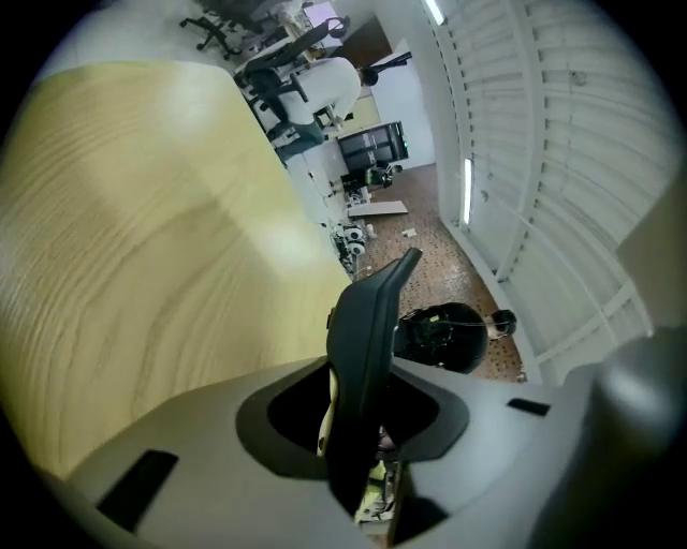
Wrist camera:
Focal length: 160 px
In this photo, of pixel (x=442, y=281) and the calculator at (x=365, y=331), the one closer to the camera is the calculator at (x=365, y=331).
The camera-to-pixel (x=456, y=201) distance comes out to 127.5 in.
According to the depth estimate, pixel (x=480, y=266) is 107.2 in from the camera.
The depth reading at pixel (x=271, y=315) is 6.1 in.
